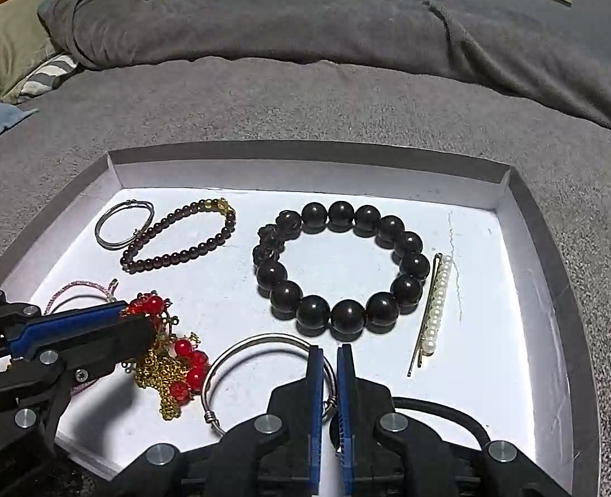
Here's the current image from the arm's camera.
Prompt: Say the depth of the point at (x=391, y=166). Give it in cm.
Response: 19.9cm

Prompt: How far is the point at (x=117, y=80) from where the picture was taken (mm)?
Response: 568mm

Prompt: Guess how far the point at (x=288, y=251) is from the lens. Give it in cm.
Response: 18.3cm

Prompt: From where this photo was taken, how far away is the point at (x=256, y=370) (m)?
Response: 0.133m

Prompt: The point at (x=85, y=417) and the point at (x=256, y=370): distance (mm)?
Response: 85mm

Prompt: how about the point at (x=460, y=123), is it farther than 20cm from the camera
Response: yes

